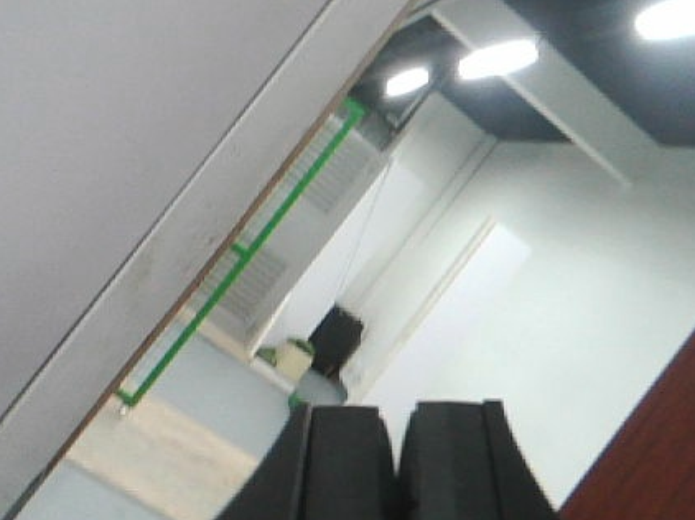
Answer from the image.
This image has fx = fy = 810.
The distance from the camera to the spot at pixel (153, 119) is 47.8 cm.
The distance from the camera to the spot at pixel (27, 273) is 45.8 cm.
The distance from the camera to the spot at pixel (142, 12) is 46.4 cm.
